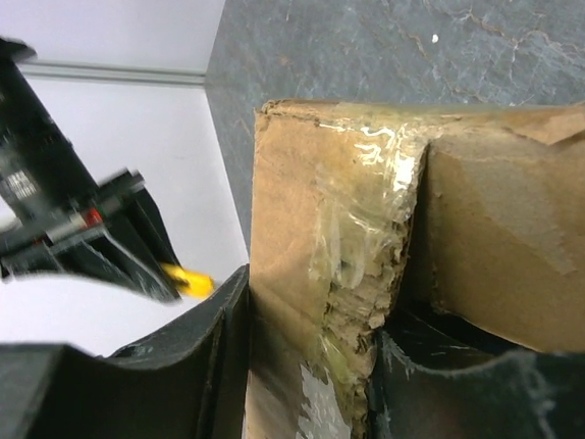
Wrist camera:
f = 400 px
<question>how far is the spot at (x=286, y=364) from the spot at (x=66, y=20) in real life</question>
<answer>89.2 centimetres.</answer>
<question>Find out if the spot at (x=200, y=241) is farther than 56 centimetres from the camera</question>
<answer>Yes.</answer>
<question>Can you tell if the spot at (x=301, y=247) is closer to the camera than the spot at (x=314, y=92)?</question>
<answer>Yes.</answer>
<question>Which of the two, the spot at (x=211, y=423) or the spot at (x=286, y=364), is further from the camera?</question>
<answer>The spot at (x=286, y=364).</answer>
